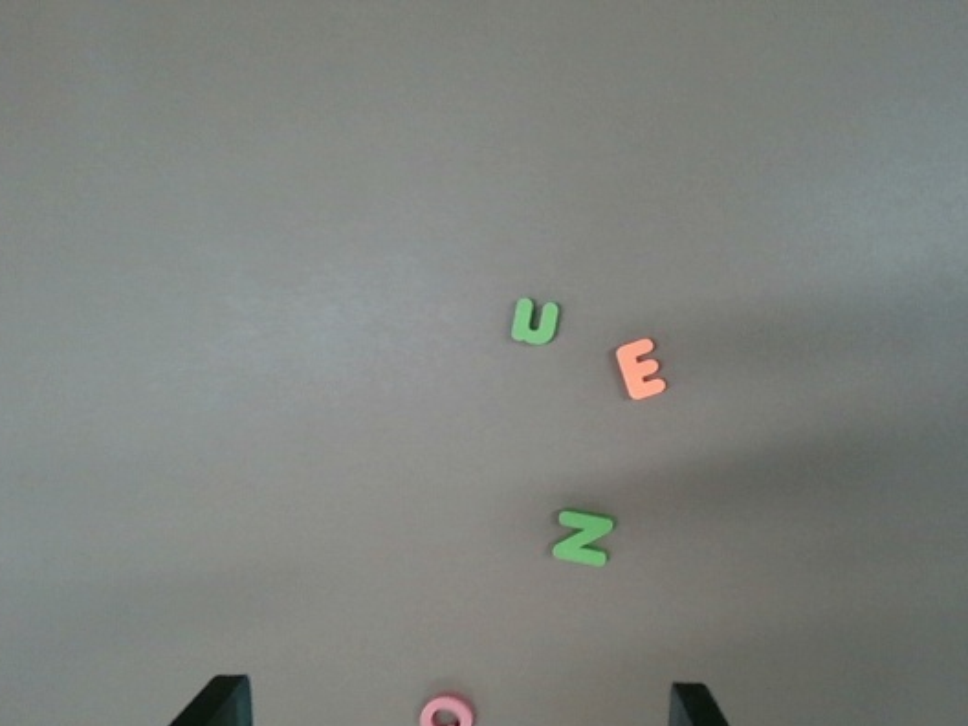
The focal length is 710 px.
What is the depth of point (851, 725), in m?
0.433
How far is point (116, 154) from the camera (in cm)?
40.8
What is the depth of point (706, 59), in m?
0.377
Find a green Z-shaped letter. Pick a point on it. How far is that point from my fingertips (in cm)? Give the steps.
Where the fingertips would meet: at (461, 716), depth ≈ 16.4 cm
Green Z-shaped letter: at (593, 527), depth ≈ 41.9 cm
Ahead = object depth − fingertip depth = 41.9 − 16.4 = 25.5 cm
Right of the fingertips ≈ 6.1 cm
Down from the fingertips ≈ -1.6 cm
Distance = √(ahead² + right² + down²) = √(25.5² + 6.1² + (-1.6)²) = 26.3 cm
